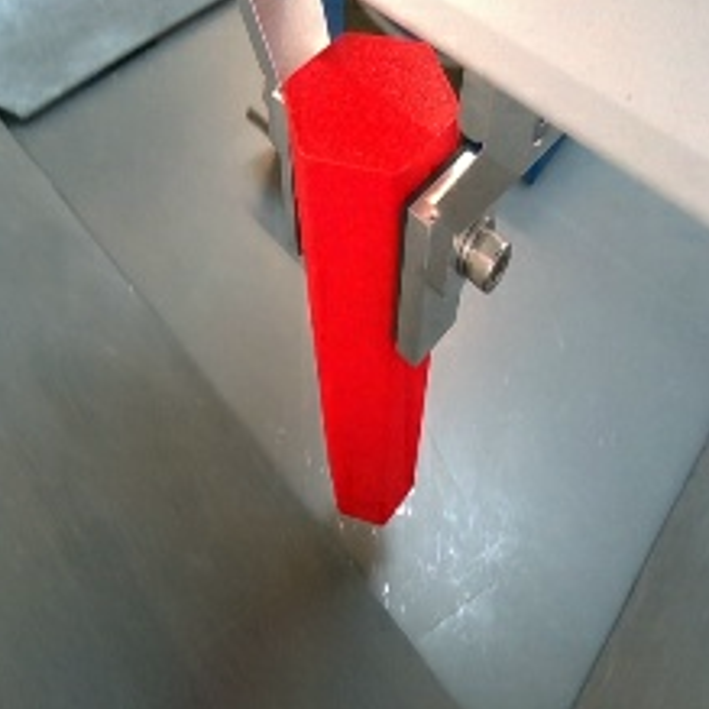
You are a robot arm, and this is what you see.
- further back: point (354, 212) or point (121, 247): point (121, 247)
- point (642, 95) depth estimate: 6.4 centimeters
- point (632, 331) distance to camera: 32.7 centimeters
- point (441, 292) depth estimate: 12.0 centimeters
